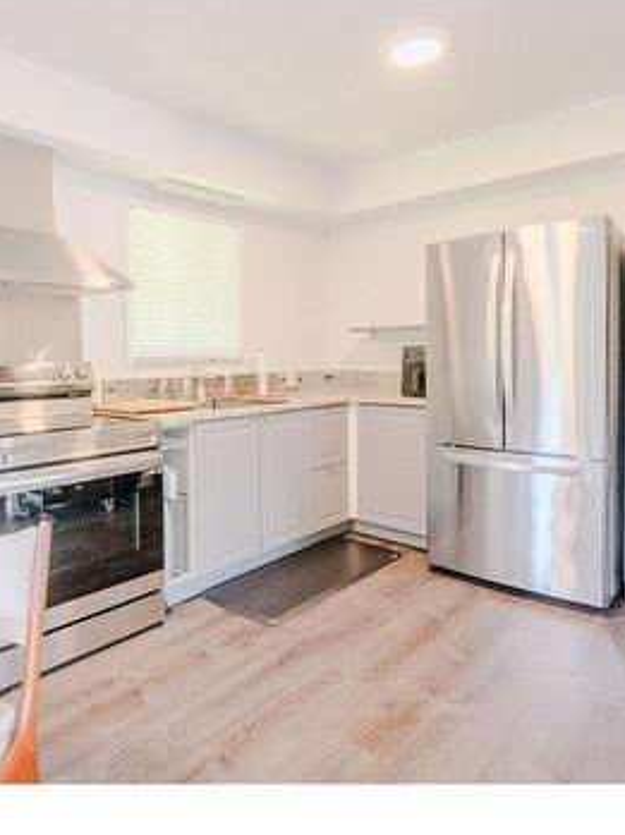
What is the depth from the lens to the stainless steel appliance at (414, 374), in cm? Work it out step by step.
Opposite edges: (413, 345), (413, 398)
Real size parallel to the image plane ≈ 32.2 cm
Size in pixels = 398 - 345 = 53 px
Focal length ≈ 600 px
Depth = focal length × real size / size in pixels = 600 × 32.2 / 53 = 364.5 cm
